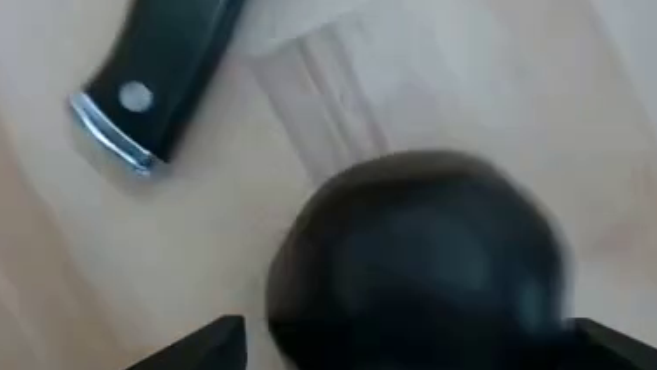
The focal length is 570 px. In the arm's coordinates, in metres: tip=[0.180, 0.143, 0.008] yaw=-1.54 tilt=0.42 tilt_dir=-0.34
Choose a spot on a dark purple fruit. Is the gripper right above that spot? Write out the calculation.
Dark purple fruit: at (417, 297)
Where the gripper would land: (409, 338)
Error right in the image ~ -0.005 m
Error up in the image ~ 0.009 m
Image right, in the arm's axes = (cos(yaw), sin(yaw)) = (cos(-1.54), sin(-1.54)) = (0.031, -1.000)
Image up, in the arm's axes = (-sin(yaw), cos(yaw)) = (1.000, 0.031)
Move = error right * image right + error up * image up = -0.005 * (0.031, -1.000) + 0.009 * (1.000, 0.031) = (0.009, 0.005) m
New position = tip + move = (0.180, 0.143) + (0.009, 0.005) = (0.189, 0.148) m
Length of the move = sqrt(0.009**2 + 0.005**2) = 0.010 m
Lined up (within 0.02 m)? 0.010 < 0.02, so yes
